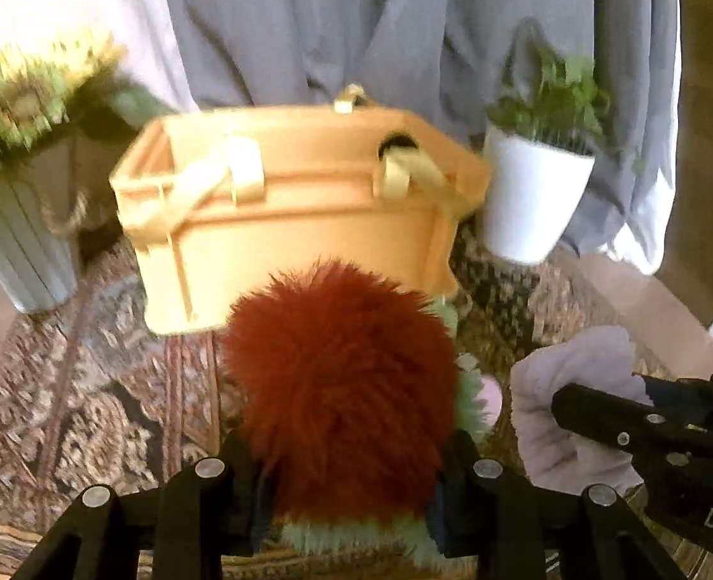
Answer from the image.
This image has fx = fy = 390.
Input: Calculate the distance from the spot at pixel (207, 226) to the plush at (337, 386). (Use "not visible" if it's out of view.)
Output: 0.220 m
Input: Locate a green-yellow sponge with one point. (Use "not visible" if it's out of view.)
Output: not visible
